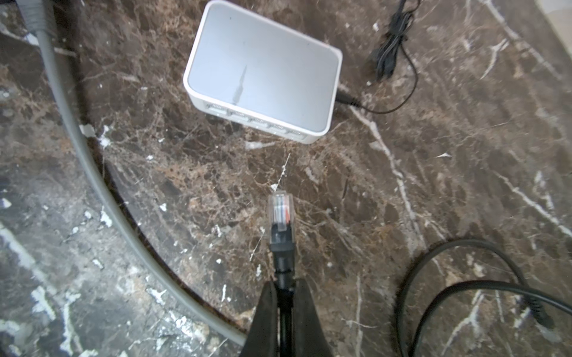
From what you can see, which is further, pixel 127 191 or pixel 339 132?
pixel 339 132

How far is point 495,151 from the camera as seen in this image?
8.53 inches

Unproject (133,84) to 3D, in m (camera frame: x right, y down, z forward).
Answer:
(-0.108, -0.061, 0.141)

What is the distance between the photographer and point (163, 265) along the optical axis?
13.5 cm

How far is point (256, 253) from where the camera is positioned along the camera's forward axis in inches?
5.86

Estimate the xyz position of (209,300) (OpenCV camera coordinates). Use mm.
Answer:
(-53, 80, 139)

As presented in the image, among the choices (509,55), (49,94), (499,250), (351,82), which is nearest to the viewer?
(49,94)

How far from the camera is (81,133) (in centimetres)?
12.5

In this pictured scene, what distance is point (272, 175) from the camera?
0.158 meters

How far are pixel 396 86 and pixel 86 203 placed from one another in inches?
10.35

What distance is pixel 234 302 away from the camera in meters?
0.142

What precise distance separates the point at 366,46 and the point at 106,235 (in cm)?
25.2

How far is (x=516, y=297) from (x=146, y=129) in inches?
14.54

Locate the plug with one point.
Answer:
(280, 213)

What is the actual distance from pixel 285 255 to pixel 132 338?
0.397 feet

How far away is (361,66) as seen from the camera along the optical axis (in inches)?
7.39

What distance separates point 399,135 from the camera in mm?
190

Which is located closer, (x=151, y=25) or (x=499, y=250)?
(x=151, y=25)
